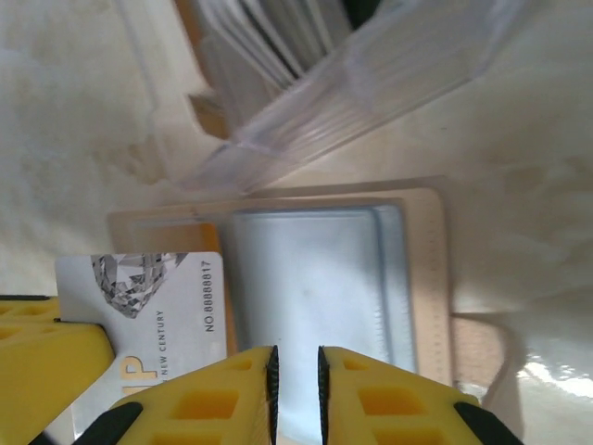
Measured against the claw, the white credit card located at (157,306) lies left.
Right now, the card holder located at (315,297) is 4.9 cm from the gripper tips.
The distance between the lens and the white credit card located at (157,306) is 12.2 cm.
